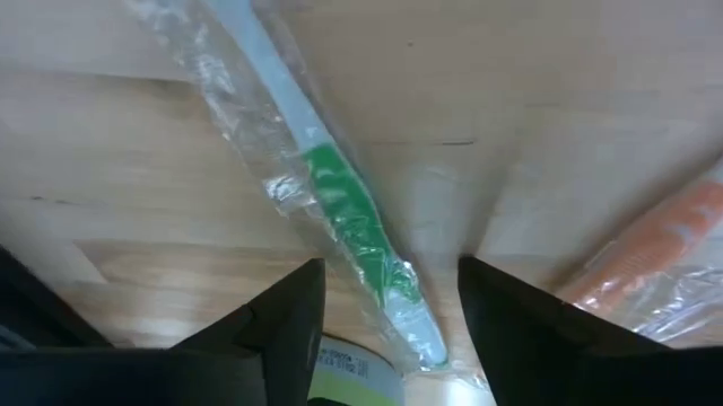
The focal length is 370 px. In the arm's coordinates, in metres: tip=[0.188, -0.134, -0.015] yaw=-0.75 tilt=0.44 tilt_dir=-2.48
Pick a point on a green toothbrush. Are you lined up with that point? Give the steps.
Green toothbrush: pixel (343, 214)
Where the gripper would land: (397, 270)
Offset right in the picture ≈ -0.016 m
Offset up in the picture ≈ 0.021 m
Picture right, in the arm's axes = (cos(yaw), sin(yaw)) = (cos(-0.75), sin(-0.75)) = (0.732, -0.682)
Picture up, in the arm's axes = (-sin(yaw), cos(yaw)) = (0.682, 0.732)
Move = offset right × picture right + offset up × picture up = -0.016 × (0.732, -0.682) + 0.021 × (0.682, 0.732) = (0.003, 0.026) m
New position = tip + move = (0.188, -0.134) + (0.003, 0.026) = (0.191, -0.108) m
Length of the move = √(0.003² + 0.026²) = 0.026 m
Lined up (within 0.02 m)? 0.026 ≥ 0.02, so no
